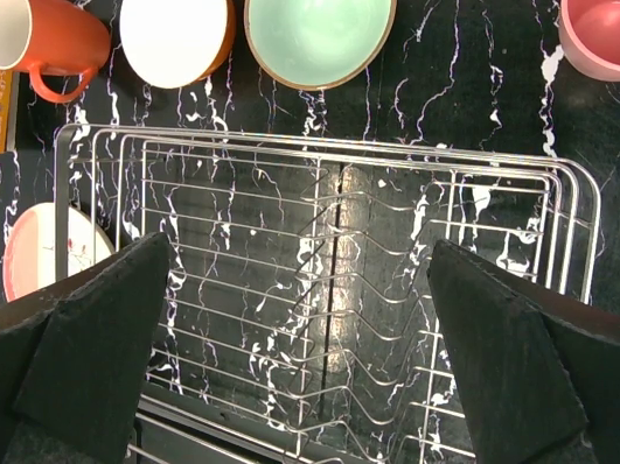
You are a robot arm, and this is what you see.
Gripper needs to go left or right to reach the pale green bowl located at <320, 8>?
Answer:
right
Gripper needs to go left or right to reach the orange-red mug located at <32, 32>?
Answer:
left
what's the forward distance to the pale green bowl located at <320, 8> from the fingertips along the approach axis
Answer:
approximately 26.9 centimeters
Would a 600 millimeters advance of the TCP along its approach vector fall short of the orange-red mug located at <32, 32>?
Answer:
no
